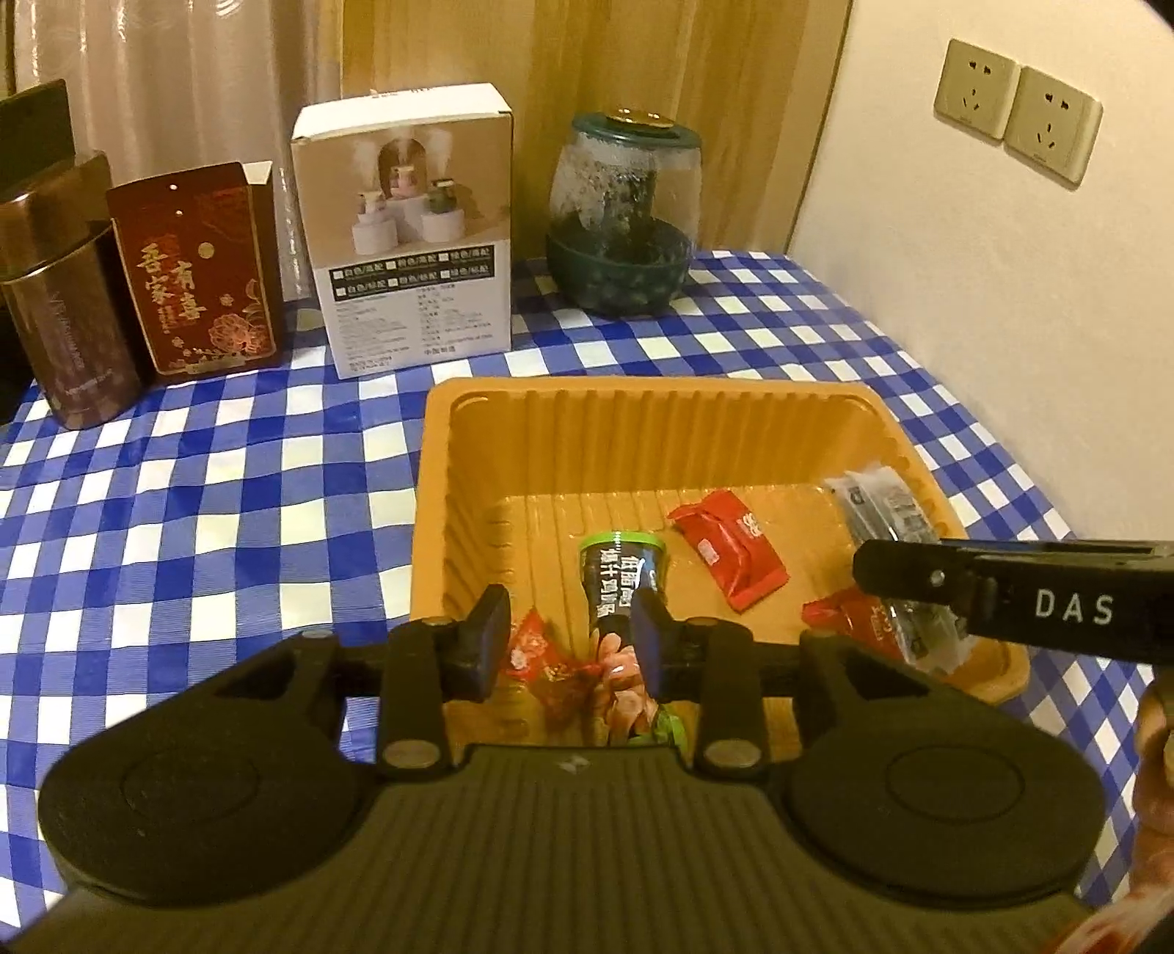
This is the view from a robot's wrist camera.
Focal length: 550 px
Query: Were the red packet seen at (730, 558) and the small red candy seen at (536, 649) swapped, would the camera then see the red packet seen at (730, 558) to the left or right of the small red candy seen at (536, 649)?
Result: Left
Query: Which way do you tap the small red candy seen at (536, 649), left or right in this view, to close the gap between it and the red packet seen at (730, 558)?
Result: Right
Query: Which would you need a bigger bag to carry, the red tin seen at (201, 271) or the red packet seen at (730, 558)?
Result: The red tin
